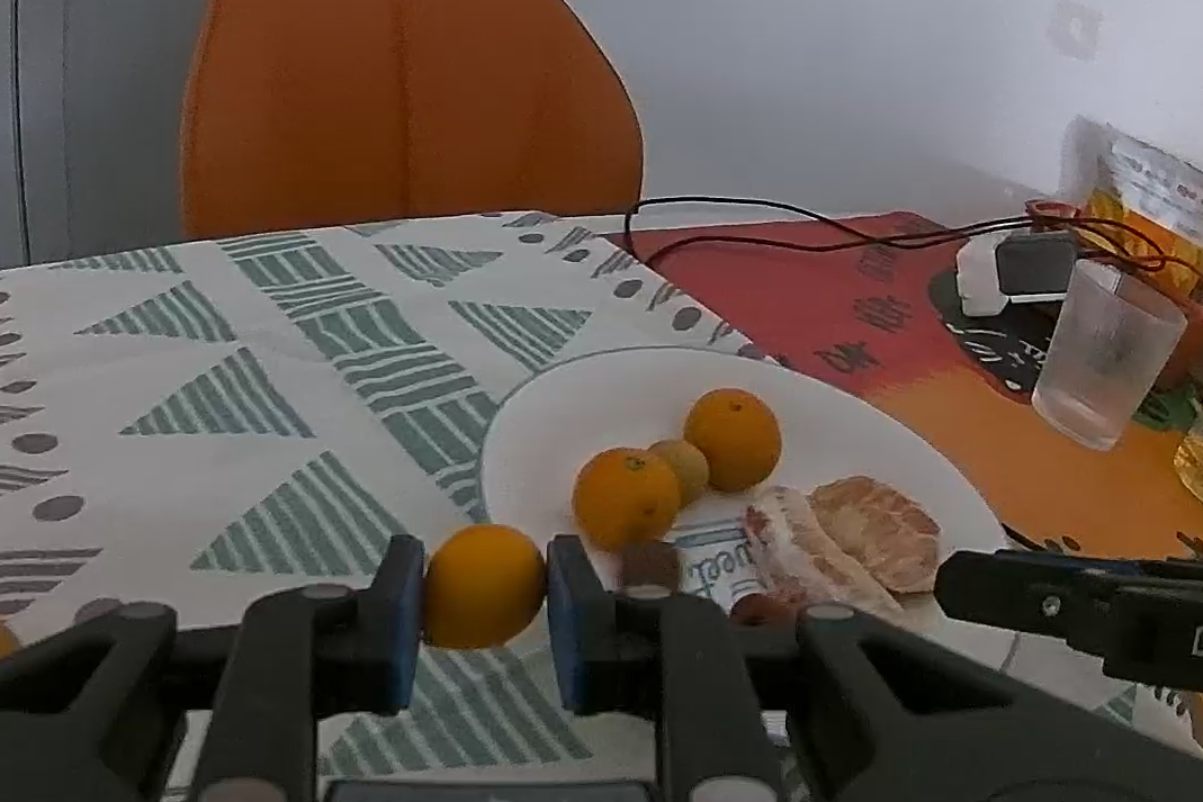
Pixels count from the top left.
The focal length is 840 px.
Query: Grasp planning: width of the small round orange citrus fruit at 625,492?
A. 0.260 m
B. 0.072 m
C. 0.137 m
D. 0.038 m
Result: D. 0.038 m
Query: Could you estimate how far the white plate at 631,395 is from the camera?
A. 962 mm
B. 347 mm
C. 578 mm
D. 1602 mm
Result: B. 347 mm
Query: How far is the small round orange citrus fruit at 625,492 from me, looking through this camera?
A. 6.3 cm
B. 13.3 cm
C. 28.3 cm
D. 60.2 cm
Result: C. 28.3 cm
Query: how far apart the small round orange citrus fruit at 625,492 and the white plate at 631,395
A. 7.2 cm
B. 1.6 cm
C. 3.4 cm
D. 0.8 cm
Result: A. 7.2 cm
